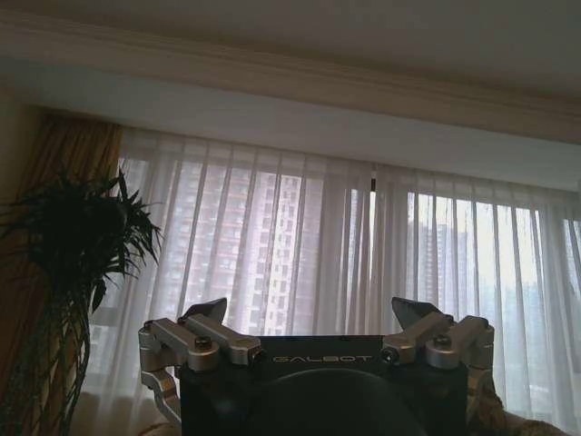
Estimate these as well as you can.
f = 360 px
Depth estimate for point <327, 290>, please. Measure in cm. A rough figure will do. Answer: 264cm.
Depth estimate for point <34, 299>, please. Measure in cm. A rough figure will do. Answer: 224cm.
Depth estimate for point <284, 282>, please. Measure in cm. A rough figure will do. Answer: 261cm.
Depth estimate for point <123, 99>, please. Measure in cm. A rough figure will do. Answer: 219cm.
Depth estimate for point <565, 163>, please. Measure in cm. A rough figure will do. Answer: 238cm.
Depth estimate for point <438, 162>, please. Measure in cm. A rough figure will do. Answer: 262cm.
